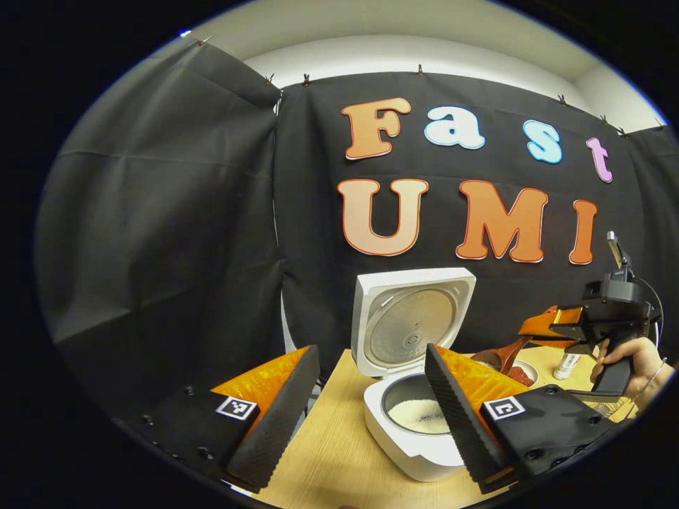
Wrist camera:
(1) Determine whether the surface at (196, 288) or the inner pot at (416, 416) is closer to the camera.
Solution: Going with the inner pot at (416, 416).
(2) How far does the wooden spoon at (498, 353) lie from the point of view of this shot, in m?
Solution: That's 0.238 meters.
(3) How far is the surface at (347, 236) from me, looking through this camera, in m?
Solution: About 0.838 meters.
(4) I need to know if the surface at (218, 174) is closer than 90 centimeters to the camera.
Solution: Yep.
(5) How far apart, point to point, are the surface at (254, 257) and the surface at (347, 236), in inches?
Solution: approx 14.1 inches
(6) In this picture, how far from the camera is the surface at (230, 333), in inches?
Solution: About 25.8 inches.
